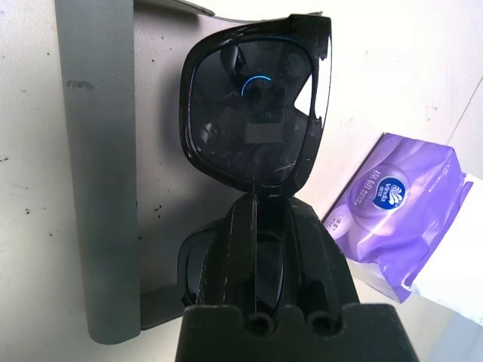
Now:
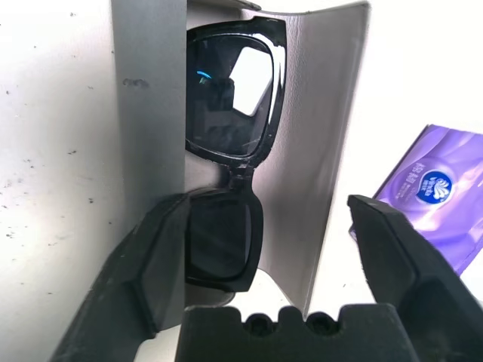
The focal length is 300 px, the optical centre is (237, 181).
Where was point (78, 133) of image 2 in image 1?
[11, 139]
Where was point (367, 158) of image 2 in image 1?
[325, 165]
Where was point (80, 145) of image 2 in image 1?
[13, 152]
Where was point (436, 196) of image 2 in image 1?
[391, 202]
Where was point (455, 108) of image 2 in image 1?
[409, 118]
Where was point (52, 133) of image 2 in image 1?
out of view
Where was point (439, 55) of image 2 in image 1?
[391, 67]
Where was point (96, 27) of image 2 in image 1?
[29, 27]
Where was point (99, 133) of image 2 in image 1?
[35, 140]
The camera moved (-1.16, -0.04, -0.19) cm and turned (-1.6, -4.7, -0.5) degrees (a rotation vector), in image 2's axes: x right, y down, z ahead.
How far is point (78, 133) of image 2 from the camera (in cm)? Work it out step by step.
Same point in image 1: (11, 139)
Lens distortion: small
Corrected for the turn = (11, 139) rotated by (1.6, 4.7, 0.5) degrees = (47, 131)
Shift in x = 47 - 78 = -31 px
Pixels from centre = 47 - 237 = -190 px
Depth = (focal length × move right - pixels from centre × move ahead) / shift = (300 × (-1.16) - (-190) × (-0.19)) / (-31) = (-348 - 36.1) / (-31) = -384.1 / (-31) = 12.4 cm
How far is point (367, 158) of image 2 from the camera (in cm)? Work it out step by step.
Same point in image 1: (325, 165)
Lens distortion: small
Corrected for the turn = (325, 165) rotated by (1.6, 4.7, 0.5) degrees = (353, 157)
Shift in x = 353 - 367 = -14 px
Pixels from centre = 353 - 237 = 116 px
Depth = (focal length × move right - pixels from centre × move ahead) / shift = (300 × (-1.16) - 116 × (-0.19)) / (-14) = (-348 - (-22.04)) / (-14) = -325.96 / (-14) = 23.3 cm
